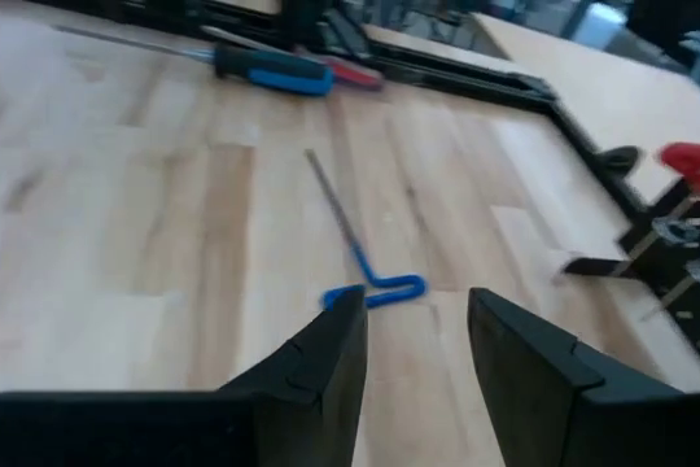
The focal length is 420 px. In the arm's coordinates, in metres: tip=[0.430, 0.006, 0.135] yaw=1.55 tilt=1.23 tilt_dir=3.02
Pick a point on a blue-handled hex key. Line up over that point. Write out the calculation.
Blue-handled hex key: pixel (375, 292)
Where the gripper would land: below the image
Error right in the image ≈ 0.023 m
Error up in the image ≈ 0.127 m
Image right, in the arm's axes = (cos(yaw), sin(yaw)) = (cos(1.55), sin(1.55)) = (0.021, 1.000)
Image up, in the arm's axes = (-sin(yaw), cos(yaw)) = (-1.000, 0.021)
Move = error right * image right + error up * image up = 0.023 * (0.021, 1.000) + 0.127 * (-1.000, 0.021) = (-0.127, 0.026) m
New position = tip + move = (0.430, 0.006) + (-0.127, 0.026) = (0.303, 0.032) m
Length of the move = sqrt((-0.127)^2 + 0.026^2) = 0.130 m
Lined up before the move (within 0.02 m)? 0.130 >= 0.02, so no
